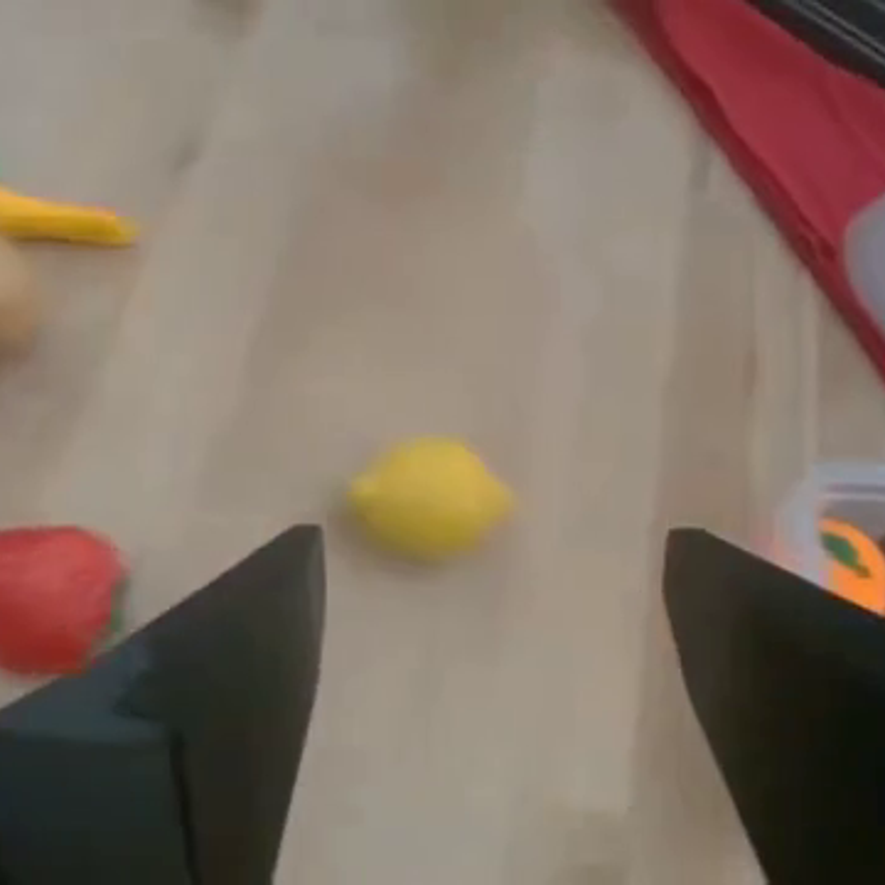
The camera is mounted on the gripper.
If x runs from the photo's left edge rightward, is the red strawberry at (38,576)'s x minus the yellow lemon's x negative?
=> yes
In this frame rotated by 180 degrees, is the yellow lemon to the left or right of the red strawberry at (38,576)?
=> left
